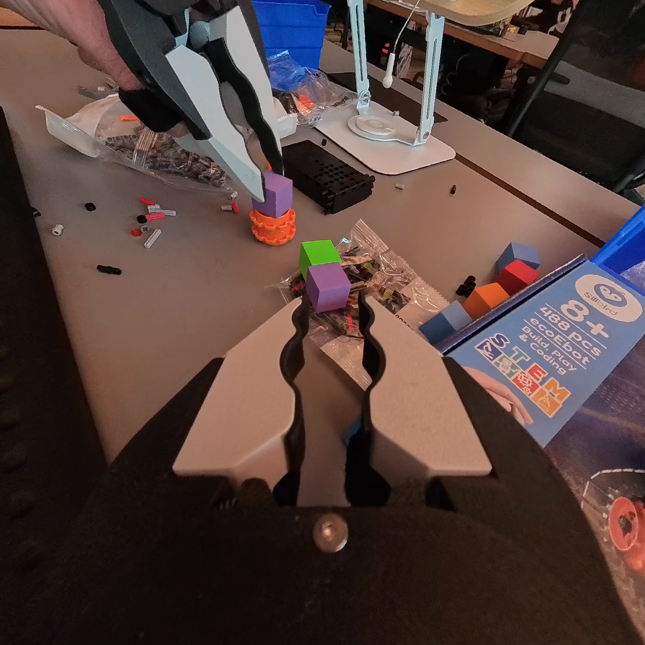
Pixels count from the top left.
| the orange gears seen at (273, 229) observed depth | 264 millimeters |
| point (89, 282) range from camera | 235 millimeters |
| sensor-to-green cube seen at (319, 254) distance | 227 millimeters |
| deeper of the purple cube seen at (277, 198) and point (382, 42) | point (382, 42) |
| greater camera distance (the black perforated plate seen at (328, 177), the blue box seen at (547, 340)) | the black perforated plate |
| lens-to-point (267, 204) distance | 252 millimeters |
